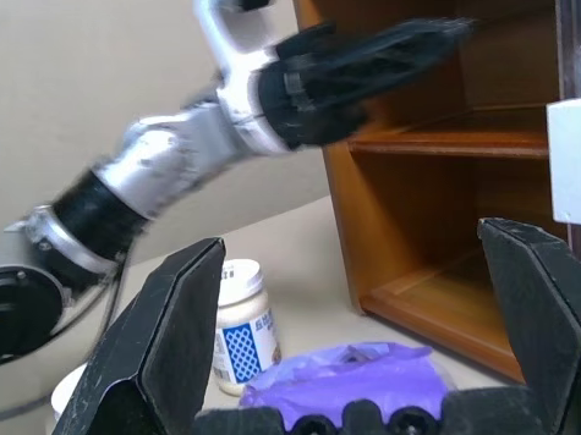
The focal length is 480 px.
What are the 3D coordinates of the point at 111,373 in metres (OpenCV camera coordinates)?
(-0.025, 0.022, 0.067)

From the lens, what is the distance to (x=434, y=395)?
235 mm

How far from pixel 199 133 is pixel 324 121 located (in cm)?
8.2

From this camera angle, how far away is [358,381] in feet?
0.830

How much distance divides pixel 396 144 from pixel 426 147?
3.0cm

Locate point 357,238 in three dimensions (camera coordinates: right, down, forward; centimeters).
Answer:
(6.0, 1.9, 42.7)

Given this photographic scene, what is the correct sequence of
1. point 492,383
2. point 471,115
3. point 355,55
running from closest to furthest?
point 355,55 → point 492,383 → point 471,115

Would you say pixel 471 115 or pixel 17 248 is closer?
pixel 17 248

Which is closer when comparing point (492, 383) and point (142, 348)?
point (142, 348)

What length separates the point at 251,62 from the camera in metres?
0.288

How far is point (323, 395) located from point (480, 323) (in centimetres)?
16.5

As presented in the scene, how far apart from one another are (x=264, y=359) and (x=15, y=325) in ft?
0.562

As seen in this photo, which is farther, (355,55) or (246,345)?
(246,345)

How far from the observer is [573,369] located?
2.70 inches

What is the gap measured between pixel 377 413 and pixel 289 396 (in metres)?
0.201

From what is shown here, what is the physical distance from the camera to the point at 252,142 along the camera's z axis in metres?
0.299

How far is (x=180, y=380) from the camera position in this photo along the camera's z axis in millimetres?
79

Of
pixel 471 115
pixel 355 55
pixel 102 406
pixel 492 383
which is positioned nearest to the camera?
pixel 102 406

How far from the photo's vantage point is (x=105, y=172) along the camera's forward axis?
30.8 centimetres

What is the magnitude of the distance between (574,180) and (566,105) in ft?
0.117

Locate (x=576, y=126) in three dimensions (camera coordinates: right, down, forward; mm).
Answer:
(132, -42, 218)

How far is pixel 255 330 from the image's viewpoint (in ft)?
1.165

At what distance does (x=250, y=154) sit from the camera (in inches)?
12.32
